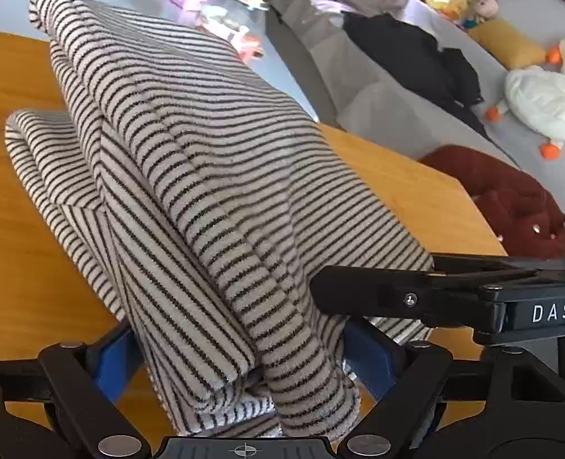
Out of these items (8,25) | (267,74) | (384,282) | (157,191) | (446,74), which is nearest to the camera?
(157,191)

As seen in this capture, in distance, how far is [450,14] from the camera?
1977 mm

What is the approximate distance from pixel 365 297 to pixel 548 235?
875 millimetres

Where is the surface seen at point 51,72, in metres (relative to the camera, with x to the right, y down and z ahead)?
(-0.158, -0.109, 0.247)

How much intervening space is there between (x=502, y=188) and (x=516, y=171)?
0.359 ft

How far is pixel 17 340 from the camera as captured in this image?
0.430ft

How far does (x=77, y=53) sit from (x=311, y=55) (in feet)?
5.586

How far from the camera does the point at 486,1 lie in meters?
1.774

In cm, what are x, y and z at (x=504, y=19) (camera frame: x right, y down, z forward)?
(116.3, -105.5, 175.6)

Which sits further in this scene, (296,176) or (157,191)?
(296,176)

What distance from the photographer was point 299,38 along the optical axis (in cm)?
172.2

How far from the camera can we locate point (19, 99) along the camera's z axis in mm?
215

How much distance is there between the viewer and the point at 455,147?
1.019m

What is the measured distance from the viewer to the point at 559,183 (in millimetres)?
1296

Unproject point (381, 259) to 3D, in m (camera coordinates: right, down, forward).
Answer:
(0.043, 0.013, 0.177)

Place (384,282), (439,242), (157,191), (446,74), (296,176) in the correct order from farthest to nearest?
(446,74)
(439,242)
(296,176)
(384,282)
(157,191)

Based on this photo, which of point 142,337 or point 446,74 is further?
point 446,74

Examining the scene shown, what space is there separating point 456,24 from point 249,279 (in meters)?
2.248

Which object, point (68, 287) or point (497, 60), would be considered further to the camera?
point (497, 60)

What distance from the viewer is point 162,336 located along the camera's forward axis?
10.9 cm

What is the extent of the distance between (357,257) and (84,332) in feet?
0.377

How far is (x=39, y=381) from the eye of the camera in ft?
0.248

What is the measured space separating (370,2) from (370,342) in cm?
239.2
